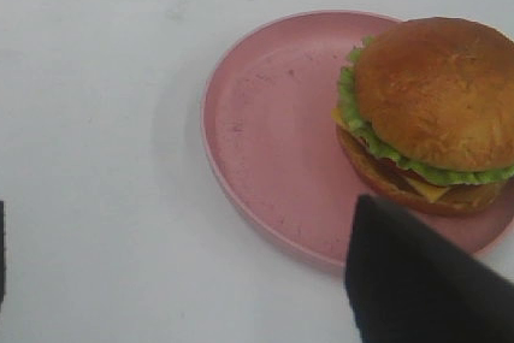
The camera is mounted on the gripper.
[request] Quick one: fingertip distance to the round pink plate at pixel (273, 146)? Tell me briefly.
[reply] roughly 291 millimetres
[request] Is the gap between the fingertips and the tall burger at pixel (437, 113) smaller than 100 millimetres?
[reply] No
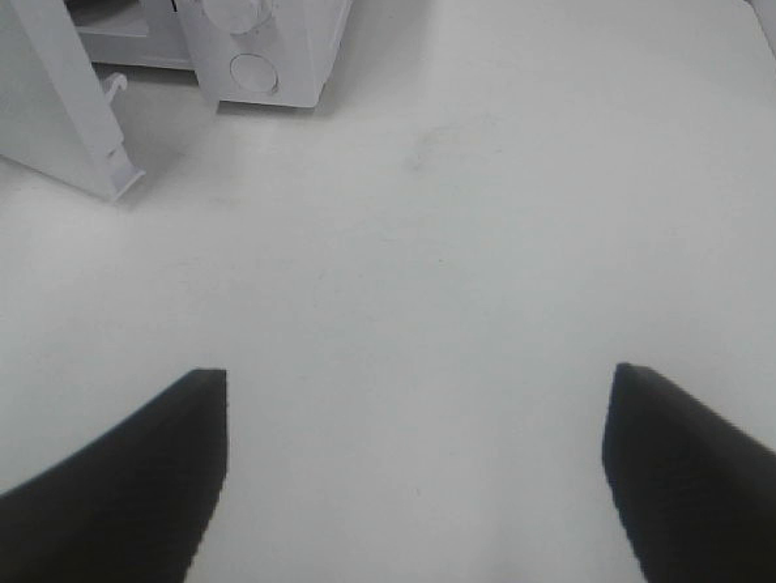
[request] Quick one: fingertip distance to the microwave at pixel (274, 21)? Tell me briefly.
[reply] roughly 400 millimetres
